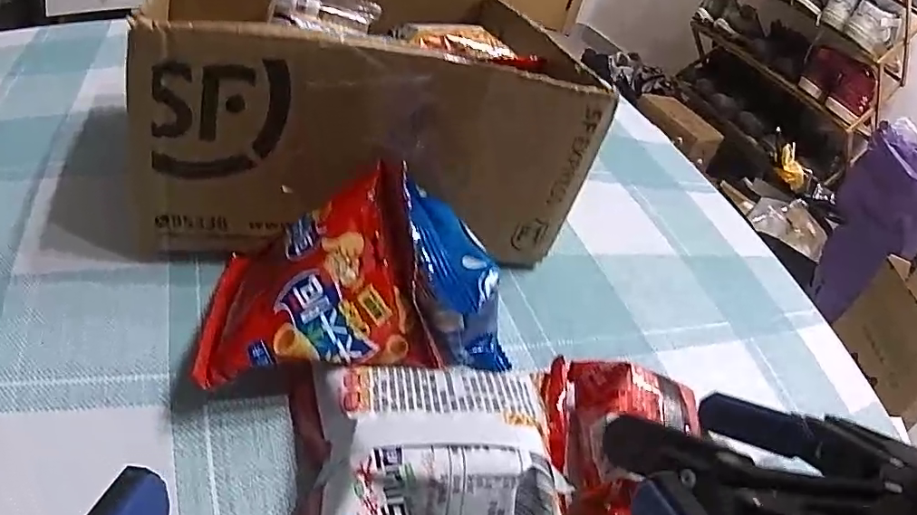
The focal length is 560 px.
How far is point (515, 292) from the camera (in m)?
0.337
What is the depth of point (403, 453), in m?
0.190
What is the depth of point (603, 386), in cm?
26.5
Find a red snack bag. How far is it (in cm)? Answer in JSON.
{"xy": [306, 298], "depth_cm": 21.5}
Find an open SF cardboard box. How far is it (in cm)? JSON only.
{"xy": [324, 144], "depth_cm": 25.6}
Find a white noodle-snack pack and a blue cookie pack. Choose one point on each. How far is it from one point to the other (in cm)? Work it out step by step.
White noodle-snack pack: pixel (442, 479), depth ≈ 18.6 cm
Blue cookie pack: pixel (456, 289), depth ≈ 23.5 cm
Offset in the image plane ≈ 6.8 cm
Depth offset = 23.5 - 18.6 = 4.9 cm
Total distance = √(offset in the image plane² + depth offset²) = √(6.8² + 4.9²) = 8.4 cm
